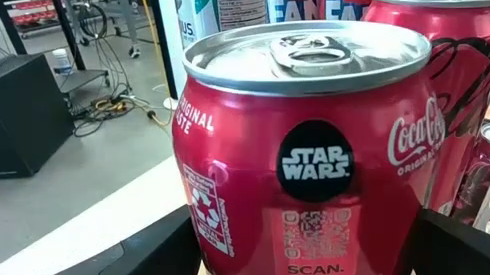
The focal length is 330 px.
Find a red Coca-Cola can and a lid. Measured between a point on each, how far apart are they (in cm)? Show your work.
Red Coca-Cola can: pixel (308, 127), depth ≈ 5.7 cm
Lid: pixel (304, 57), depth ≈ 6.8 cm
Gap across the image ≈ 1.6 cm
Depth gap = 6.8 - 5.7 = 1.1 cm
Total distance = √(gap across the image² + depth gap²) = √(1.6² + 1.1²) = 1.9 cm
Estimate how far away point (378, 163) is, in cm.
6.0
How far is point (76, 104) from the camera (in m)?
2.689
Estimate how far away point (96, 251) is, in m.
0.184
